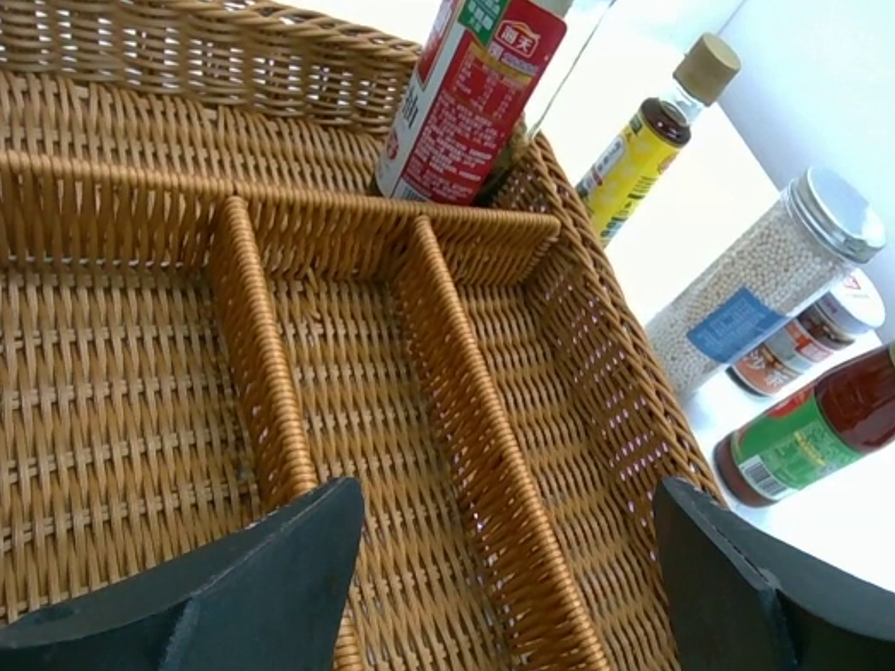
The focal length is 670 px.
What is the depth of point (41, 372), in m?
0.246
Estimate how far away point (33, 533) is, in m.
0.220
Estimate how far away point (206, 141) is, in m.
0.337
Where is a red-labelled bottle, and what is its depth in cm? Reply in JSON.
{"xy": [462, 93], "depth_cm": 28.5}
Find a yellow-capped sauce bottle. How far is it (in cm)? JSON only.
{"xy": [635, 166], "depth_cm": 40.4}
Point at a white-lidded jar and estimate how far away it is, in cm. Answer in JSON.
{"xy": [817, 332], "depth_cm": 43.8}
